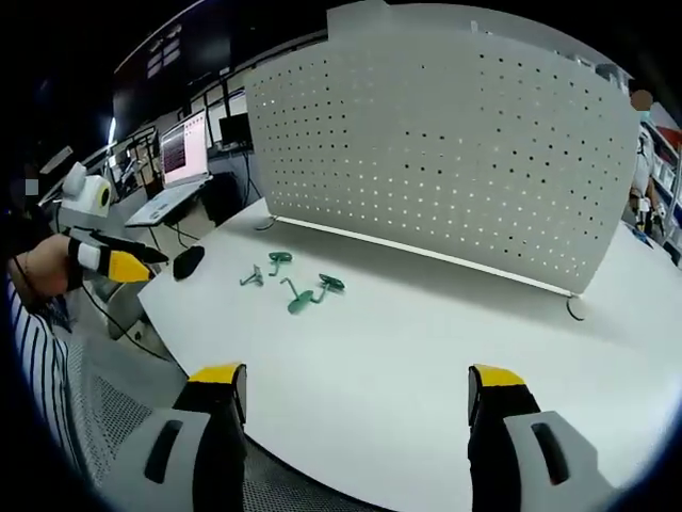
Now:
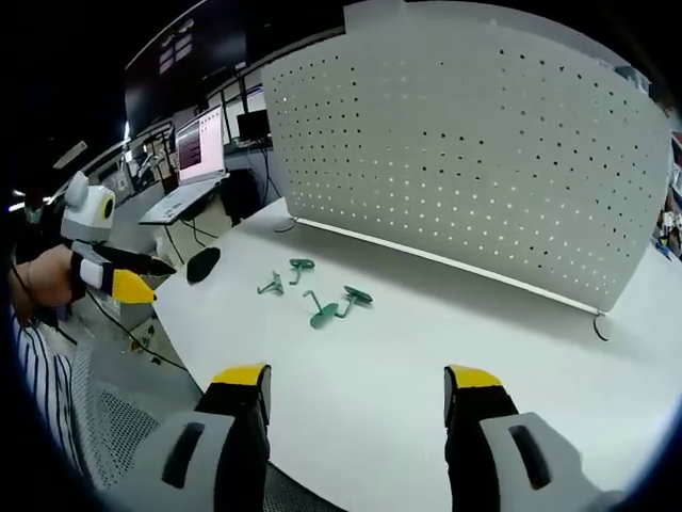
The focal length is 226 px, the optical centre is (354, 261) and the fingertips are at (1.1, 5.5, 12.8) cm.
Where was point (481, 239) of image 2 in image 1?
[460, 231]
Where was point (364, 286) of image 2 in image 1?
[339, 275]
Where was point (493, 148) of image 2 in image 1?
[471, 146]
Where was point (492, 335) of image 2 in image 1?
[468, 318]
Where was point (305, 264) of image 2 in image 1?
[283, 256]
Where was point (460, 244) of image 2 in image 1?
[442, 237]
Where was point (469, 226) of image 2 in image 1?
[450, 220]
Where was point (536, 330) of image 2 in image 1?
[511, 313]
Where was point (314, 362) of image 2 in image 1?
[292, 345]
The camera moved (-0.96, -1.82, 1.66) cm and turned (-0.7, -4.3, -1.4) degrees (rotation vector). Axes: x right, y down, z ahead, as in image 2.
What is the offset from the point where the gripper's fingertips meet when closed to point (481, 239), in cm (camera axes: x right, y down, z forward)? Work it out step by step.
Same point in image 1: (460, 231)
Lens distortion: too large to triangulate
Depth ≈ 29.9 cm
Right of the camera ≈ 18.9 cm
Down from the camera ≈ -3.4 cm
From the fingertips = (right, down, depth) − fingertips = (18.9, -3.4, 29.9) − (1.1, 5.5, 12.8) = (17.8, -8.9, 17.1) cm
If I closed now, would that point be between the fingertips? no
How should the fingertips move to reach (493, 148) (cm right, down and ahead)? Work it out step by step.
Same point in image 1: (471, 146)
Lens distortion: too large to triangulate
Depth ≈ 21.5 cm
Right of the camera ≈ 17.3 cm
Down from the camera ≈ -14.0 cm
From the fingertips = (right, down, depth) − fingertips = (17.3, -14.0, 21.5) − (1.1, 5.5, 12.8) = (16.2, -19.5, 8.7) cm
If I closed now, would that point be between the fingertips? no
